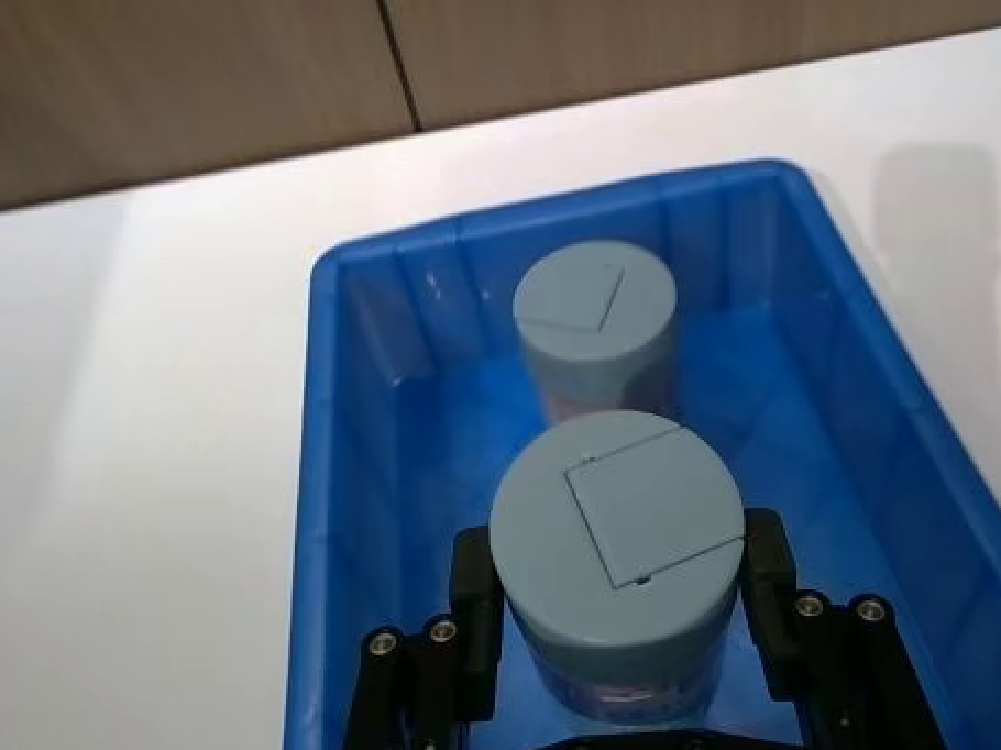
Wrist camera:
From the viewpoint of this photo, the container at (617, 513) is 6.8in away.
A gripper closing on the container at (617, 513) needs an opening of about 1.9in.
